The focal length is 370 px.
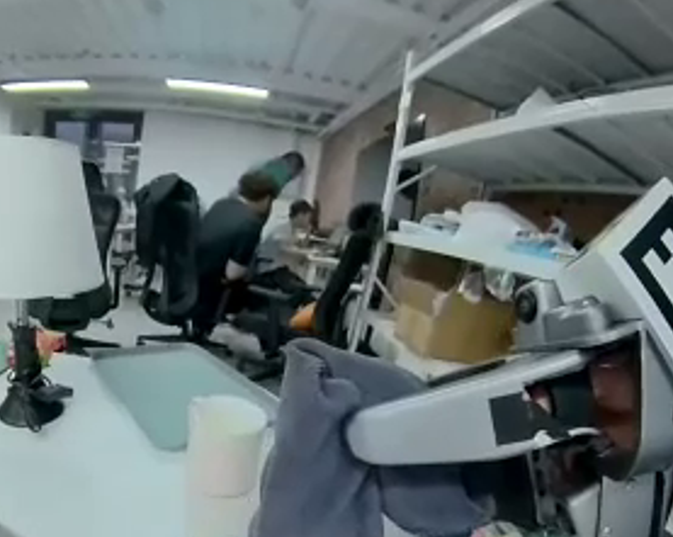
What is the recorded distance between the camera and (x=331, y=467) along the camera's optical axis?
0.502 ft

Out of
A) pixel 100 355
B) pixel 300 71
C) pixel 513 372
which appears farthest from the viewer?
pixel 300 71

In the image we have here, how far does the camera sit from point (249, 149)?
17.038 feet

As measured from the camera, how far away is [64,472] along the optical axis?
0.277 meters

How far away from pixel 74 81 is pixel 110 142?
112.4cm

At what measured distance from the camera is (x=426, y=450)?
14.2cm

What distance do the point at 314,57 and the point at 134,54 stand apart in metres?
1.987

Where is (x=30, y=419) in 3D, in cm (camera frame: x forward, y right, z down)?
(32.4, -37.6, 17.6)

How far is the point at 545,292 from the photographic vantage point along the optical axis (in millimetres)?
192

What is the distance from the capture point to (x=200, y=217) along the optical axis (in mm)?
1919

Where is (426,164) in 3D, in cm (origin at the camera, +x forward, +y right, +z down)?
(202.1, 46.9, -53.8)

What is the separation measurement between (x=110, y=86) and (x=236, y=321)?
4.196 metres

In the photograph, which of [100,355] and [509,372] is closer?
[509,372]

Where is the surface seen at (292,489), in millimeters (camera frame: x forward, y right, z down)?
(149, -15, 100)

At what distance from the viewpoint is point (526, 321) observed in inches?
7.84

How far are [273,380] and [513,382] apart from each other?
2.130 metres

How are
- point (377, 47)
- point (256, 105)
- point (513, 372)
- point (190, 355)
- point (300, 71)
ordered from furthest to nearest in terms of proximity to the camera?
point (256, 105)
point (300, 71)
point (377, 47)
point (190, 355)
point (513, 372)

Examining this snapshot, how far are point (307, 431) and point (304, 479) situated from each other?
2.4 cm

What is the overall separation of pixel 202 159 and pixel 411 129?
3.741m

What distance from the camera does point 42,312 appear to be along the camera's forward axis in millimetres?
1363

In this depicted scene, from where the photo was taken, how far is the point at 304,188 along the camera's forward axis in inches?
218.20

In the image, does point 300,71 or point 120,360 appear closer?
point 120,360

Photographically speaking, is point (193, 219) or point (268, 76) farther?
point (268, 76)
